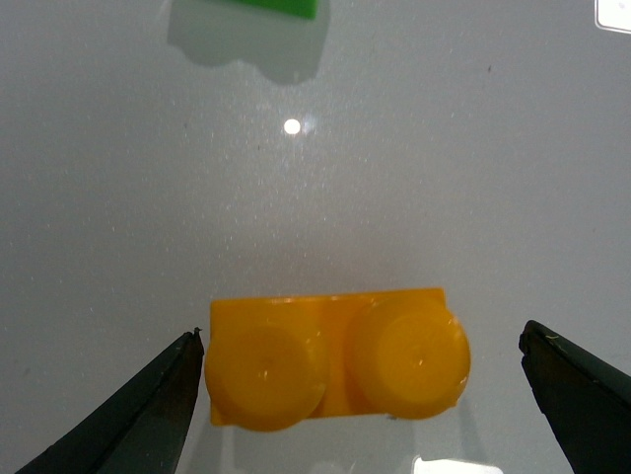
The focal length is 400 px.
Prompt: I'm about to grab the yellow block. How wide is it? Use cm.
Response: 2.7 centimeters

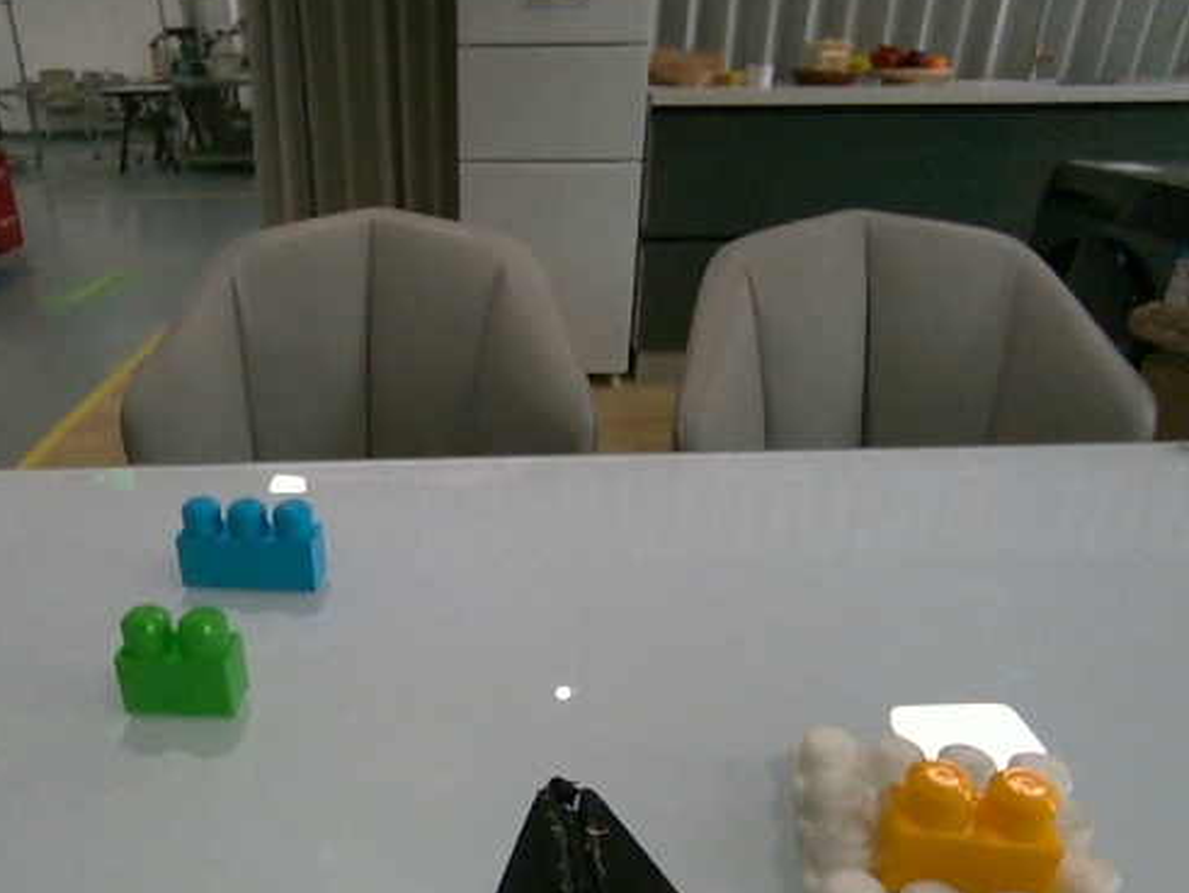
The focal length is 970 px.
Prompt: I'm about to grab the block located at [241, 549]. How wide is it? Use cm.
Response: 6.2 centimeters

